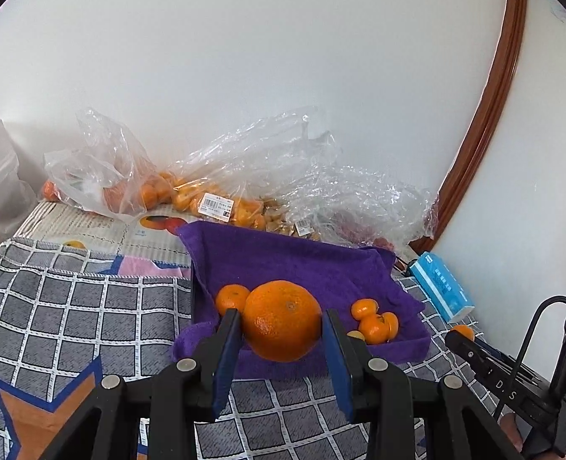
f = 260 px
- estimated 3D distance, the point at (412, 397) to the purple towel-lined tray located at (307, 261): 14.1 inches
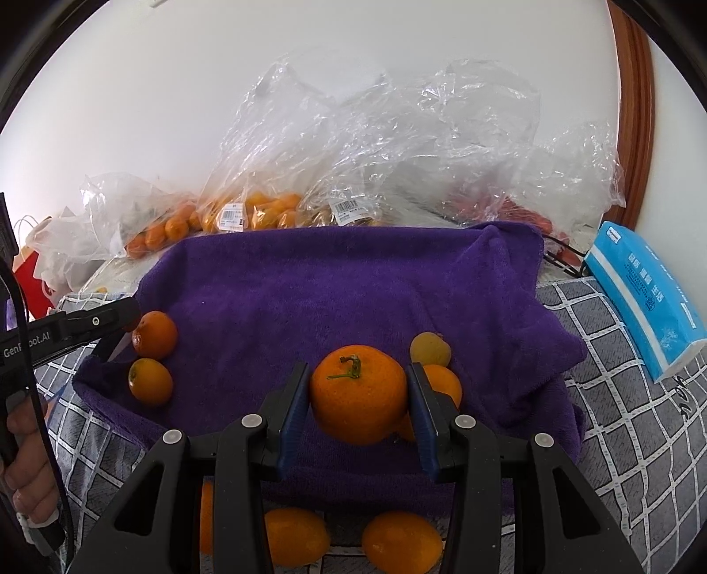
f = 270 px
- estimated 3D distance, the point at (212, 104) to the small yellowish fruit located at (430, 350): 17.6 inches
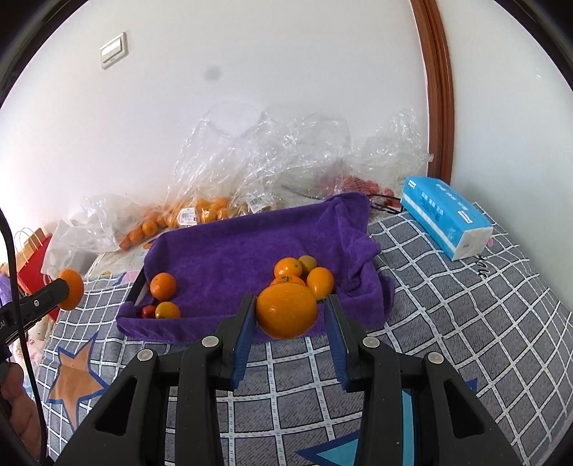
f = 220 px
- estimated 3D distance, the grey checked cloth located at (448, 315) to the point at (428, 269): 2.8 inches
